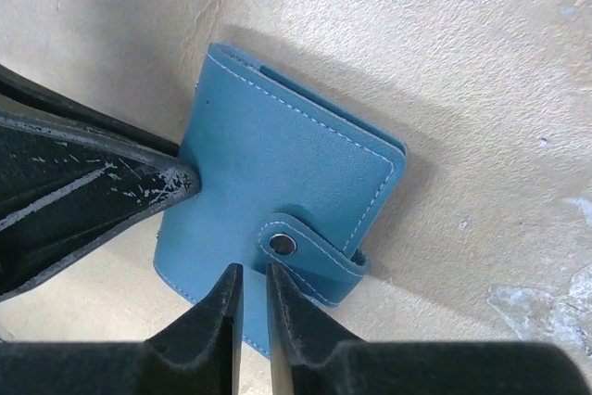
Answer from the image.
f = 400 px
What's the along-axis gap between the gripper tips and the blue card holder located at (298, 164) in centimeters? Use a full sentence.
The blue card holder lies ahead of the gripper tips, along the gripper axis, by 1.6 centimeters.
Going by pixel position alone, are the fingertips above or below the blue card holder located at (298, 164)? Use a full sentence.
The fingertips appear below the blue card holder located at (298, 164) in the photo.
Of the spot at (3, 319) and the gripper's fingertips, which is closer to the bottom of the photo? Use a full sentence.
The spot at (3, 319) is closer to the bottom edge than the gripper's fingertips.
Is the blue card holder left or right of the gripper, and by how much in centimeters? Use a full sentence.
Taken left-right from the claw, the blue card holder is located 1.5 centimeters to the right.
